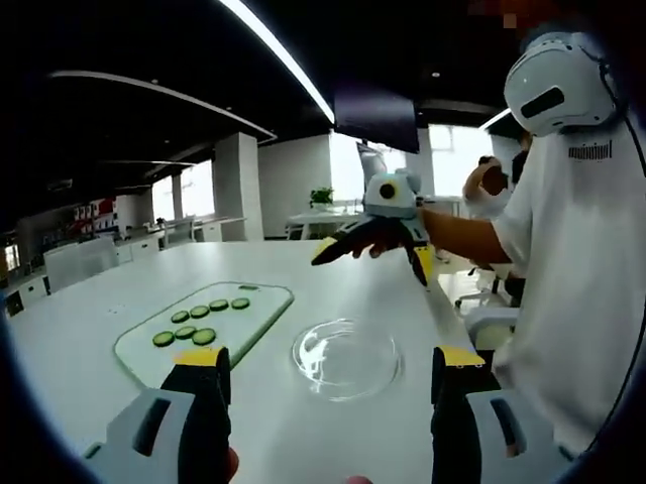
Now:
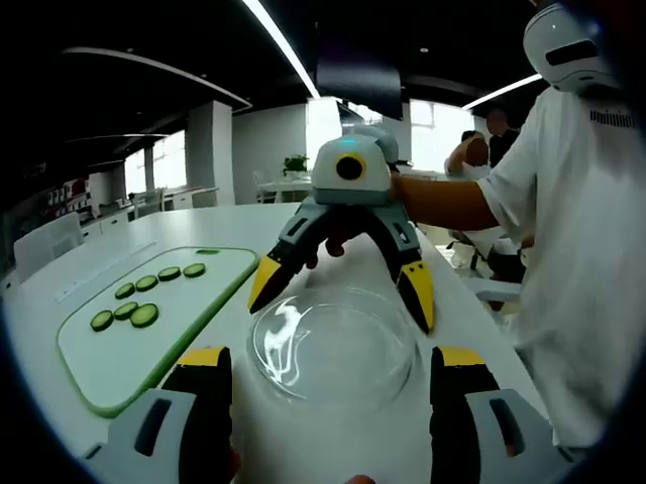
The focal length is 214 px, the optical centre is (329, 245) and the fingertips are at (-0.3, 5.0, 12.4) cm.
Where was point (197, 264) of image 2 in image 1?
[242, 298]
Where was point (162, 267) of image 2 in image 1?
[211, 299]
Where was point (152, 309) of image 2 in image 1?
[211, 332]
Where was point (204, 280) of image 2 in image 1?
[250, 312]
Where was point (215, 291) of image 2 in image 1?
[261, 321]
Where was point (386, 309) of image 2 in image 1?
[386, 334]
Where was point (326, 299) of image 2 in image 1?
[347, 328]
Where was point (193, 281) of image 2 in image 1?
[241, 312]
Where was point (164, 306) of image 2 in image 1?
[219, 330]
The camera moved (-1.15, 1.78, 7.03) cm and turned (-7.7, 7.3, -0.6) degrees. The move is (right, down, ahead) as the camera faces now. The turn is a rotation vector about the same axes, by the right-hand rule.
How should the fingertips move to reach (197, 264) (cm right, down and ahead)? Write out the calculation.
Match in image 1: (242, 298)
Lens distortion: too large to triangulate
Depth by eye ≈ 23.5 cm
Right of the camera ≈ -16.9 cm
Down from the camera ≈ 2.4 cm
Offset = (right, down, depth) - fingertips = (-16.9, 2.4, 23.5) - (-0.3, 5.0, 12.4) = (-16.6, -2.6, 11.1) cm
Would closing now pinch that exact spot? no
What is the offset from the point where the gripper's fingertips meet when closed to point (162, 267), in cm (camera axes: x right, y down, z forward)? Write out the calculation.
Match in image 1: (211, 299)
Lens distortion: too large to triangulate
Depth by eye ≈ 23.4 cm
Right of the camera ≈ -23.8 cm
Down from the camera ≈ 3.1 cm
Offset = (right, down, depth) - fingertips = (-23.8, 3.1, 23.4) - (-0.3, 5.0, 12.4) = (-23.5, -1.9, 11.0) cm
Would closing now pinch that exact spot? no
